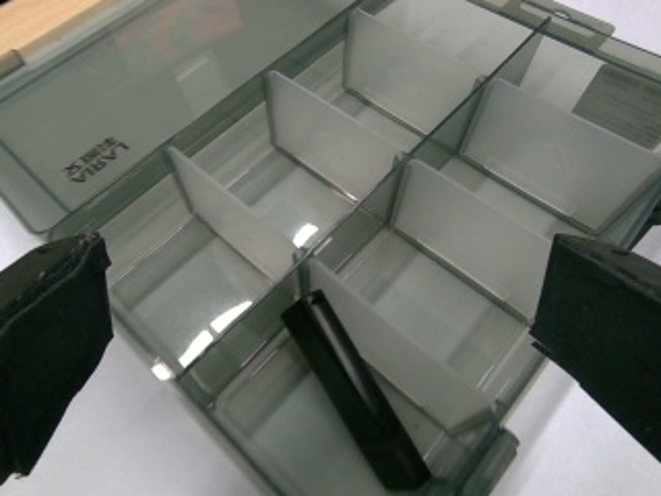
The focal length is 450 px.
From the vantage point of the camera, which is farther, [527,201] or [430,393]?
[527,201]

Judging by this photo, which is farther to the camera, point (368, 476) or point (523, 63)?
point (523, 63)

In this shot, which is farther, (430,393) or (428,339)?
(428,339)

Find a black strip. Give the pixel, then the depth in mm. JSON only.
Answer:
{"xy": [356, 406], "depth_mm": 130}

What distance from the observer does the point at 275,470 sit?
0.449ft

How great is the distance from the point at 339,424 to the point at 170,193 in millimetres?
116

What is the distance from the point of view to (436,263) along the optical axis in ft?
0.574

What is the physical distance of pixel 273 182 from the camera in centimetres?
19.3

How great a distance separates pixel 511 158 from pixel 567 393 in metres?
0.088

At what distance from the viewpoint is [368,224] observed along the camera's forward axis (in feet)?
0.526

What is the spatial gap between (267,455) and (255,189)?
10.5cm

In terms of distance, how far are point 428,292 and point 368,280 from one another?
0.073 ft

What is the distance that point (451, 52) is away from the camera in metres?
0.222

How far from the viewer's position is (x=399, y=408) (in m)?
0.148

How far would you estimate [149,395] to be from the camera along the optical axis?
0.149 meters

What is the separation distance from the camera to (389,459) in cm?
12.8

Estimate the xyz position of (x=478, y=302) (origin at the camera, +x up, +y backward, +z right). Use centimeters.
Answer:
(-2.0, -16.7, 5.3)

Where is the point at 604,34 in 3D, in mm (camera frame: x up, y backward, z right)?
(81, -179, 104)
